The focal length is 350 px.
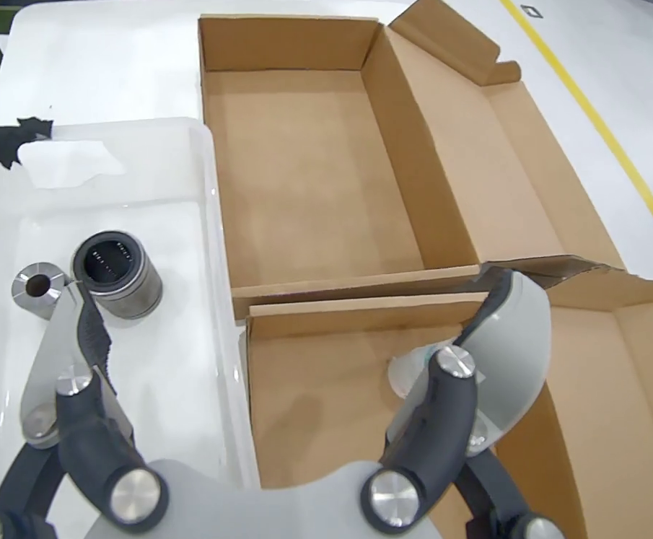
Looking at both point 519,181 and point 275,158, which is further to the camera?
point 519,181

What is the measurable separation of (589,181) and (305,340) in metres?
1.632

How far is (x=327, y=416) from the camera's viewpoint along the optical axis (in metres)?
0.288

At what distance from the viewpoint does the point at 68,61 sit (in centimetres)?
36.8

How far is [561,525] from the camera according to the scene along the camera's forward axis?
0.252 metres

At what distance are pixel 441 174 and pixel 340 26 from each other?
22.5cm

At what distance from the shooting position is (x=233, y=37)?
0.372m

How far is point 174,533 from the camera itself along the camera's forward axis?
0.167 ft

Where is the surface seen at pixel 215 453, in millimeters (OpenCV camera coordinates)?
(-88, 146, 262)

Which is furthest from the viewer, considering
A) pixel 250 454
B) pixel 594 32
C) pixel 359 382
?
pixel 594 32

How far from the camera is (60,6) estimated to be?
0.399 metres

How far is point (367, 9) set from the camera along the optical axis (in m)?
0.522

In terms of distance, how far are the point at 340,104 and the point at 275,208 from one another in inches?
6.91

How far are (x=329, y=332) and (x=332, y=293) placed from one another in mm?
60

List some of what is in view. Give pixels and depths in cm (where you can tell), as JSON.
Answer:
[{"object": "black ring bearing", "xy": [115, 273]}, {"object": "silver bushing", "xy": [40, 286], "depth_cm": 23.3}]

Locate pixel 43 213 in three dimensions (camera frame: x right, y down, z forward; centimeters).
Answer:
(-27.1, -5.3, 29.0)

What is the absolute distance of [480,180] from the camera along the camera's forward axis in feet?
1.194

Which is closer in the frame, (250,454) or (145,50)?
(250,454)
